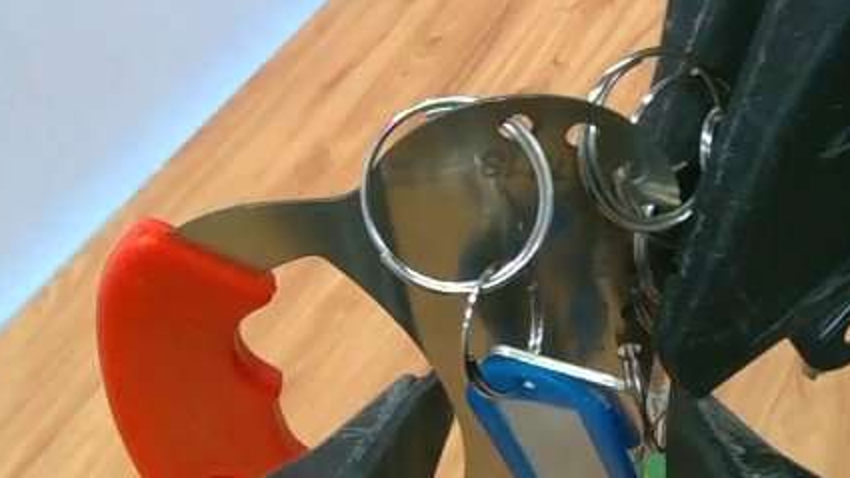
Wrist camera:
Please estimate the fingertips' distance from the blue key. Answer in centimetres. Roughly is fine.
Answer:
3 cm
